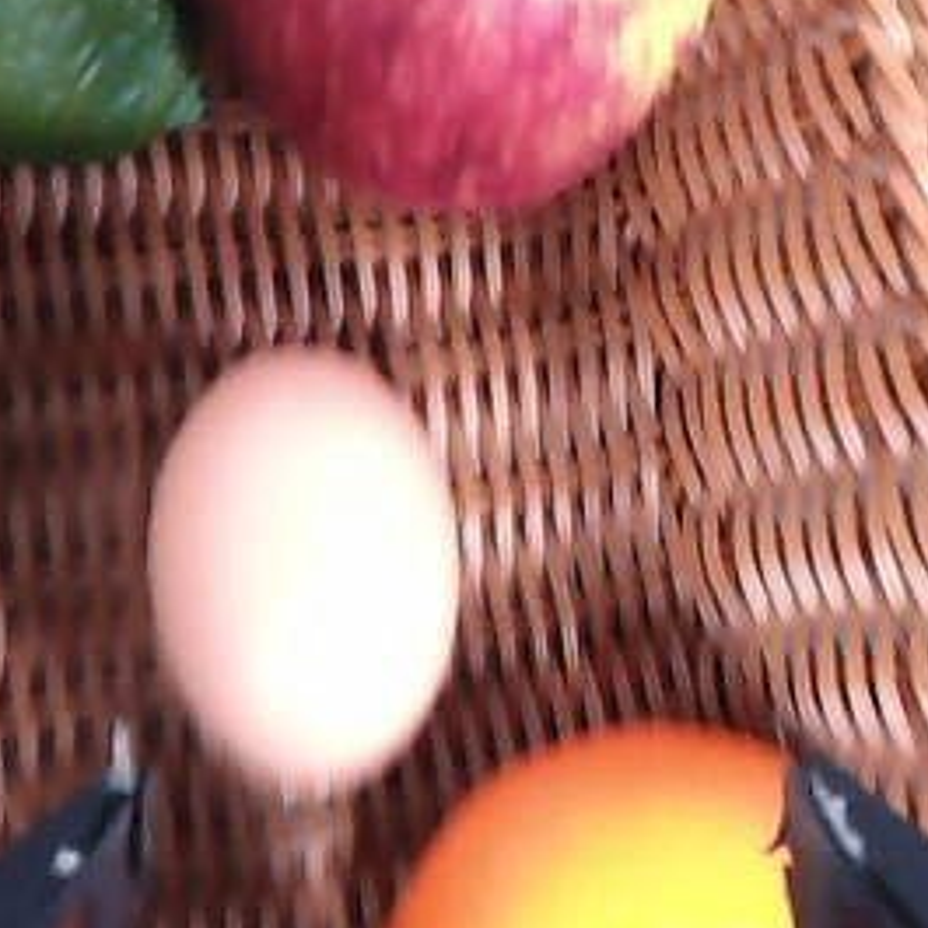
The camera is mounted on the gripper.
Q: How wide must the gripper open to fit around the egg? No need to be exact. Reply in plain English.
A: The width of the egg is 4 centimetres.
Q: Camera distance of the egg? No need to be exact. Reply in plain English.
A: The camera depth at the egg is 21 centimetres.
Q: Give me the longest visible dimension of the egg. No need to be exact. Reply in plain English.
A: The physical length of the egg comes to roughly 6 centimetres.
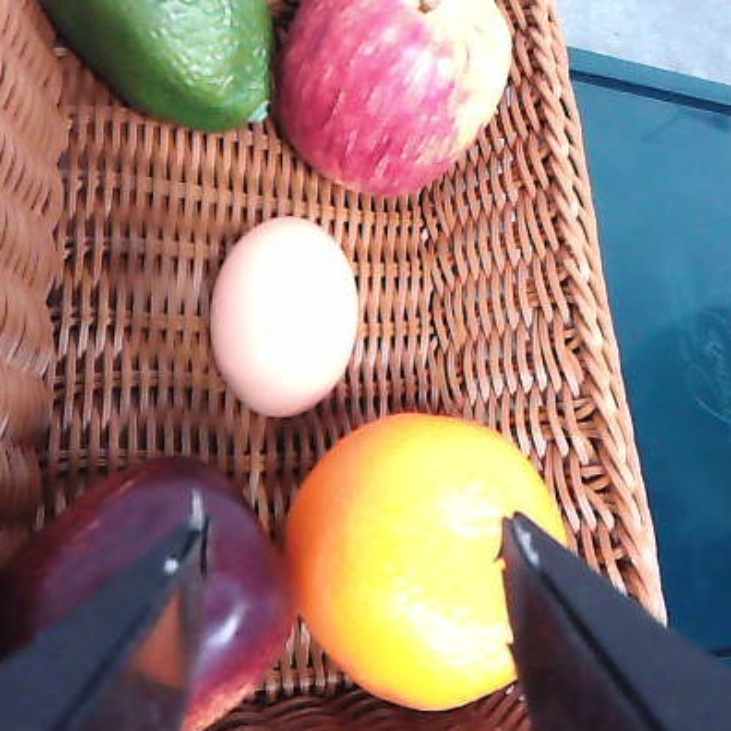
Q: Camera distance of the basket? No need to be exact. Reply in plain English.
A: The camera depth at the basket is 26 centimetres.
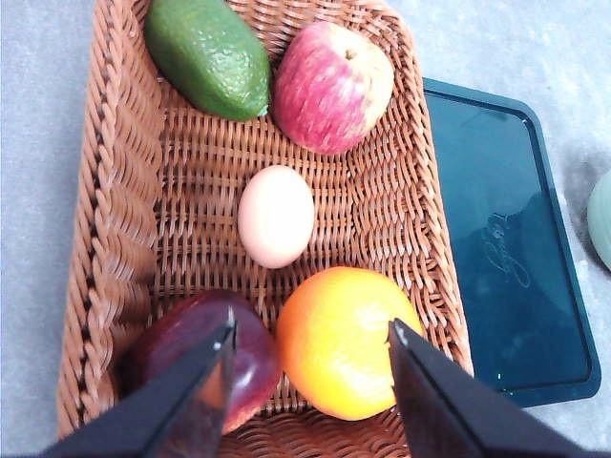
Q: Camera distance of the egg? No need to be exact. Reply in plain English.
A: The camera depth at the egg is 24 centimetres.
